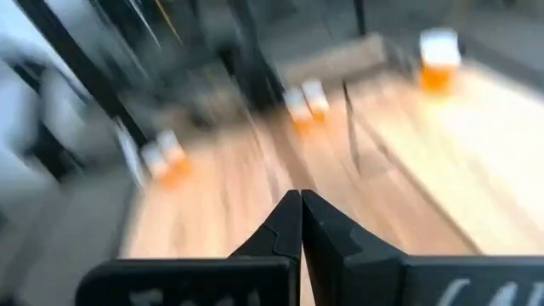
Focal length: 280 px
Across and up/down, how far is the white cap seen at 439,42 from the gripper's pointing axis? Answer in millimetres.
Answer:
right by 206 millimetres / up by 66 millimetres
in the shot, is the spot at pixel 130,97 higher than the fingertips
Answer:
yes
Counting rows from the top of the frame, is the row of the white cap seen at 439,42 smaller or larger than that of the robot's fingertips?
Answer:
smaller
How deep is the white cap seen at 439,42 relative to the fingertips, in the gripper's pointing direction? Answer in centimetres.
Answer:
30.1 centimetres
